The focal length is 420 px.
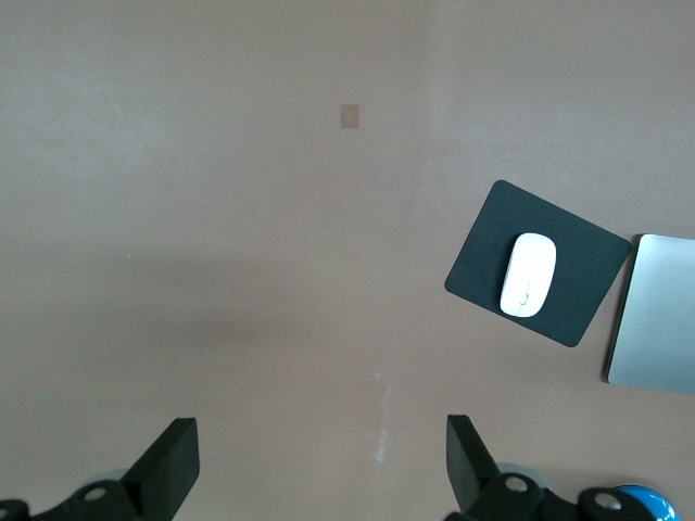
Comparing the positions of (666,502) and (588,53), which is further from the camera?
(666,502)

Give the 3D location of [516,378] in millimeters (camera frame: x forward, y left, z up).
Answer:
(586, -231, -158)

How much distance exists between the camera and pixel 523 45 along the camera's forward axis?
51.9 centimetres

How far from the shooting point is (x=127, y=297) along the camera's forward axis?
0.57 meters

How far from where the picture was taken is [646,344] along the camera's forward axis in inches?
22.45

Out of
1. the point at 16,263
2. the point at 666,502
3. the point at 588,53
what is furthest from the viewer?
the point at 666,502

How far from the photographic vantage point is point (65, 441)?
23.70 inches

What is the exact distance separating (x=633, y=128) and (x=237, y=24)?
0.52m

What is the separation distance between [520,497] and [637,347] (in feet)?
1.95

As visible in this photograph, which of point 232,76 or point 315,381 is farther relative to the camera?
point 315,381

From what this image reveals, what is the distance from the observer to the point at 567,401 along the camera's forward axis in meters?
0.59

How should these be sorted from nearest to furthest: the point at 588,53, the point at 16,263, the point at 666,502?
the point at 588,53
the point at 16,263
the point at 666,502

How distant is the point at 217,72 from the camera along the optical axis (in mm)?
525

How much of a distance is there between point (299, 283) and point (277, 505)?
336mm

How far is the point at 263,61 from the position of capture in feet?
1.72

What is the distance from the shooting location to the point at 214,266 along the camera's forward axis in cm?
56.2

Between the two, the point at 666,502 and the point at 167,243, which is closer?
the point at 167,243

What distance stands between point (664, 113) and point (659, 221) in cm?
13.8

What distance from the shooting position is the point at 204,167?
543 millimetres

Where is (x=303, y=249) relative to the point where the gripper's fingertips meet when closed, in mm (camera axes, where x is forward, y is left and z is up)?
(395, 52, 84)

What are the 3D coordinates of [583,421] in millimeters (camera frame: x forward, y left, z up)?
(595, -332, -223)

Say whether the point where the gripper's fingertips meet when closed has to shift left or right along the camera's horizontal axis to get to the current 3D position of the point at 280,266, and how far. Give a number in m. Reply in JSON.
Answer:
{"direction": "left", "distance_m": 0.083}

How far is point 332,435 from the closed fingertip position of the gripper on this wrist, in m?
0.47

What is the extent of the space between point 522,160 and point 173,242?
0.47 m

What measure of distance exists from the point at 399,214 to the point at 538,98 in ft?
0.75

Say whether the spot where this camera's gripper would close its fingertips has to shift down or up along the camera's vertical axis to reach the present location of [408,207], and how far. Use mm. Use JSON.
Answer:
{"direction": "up", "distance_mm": 137}

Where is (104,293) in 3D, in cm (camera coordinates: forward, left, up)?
(56.8, 33.5, -3.9)
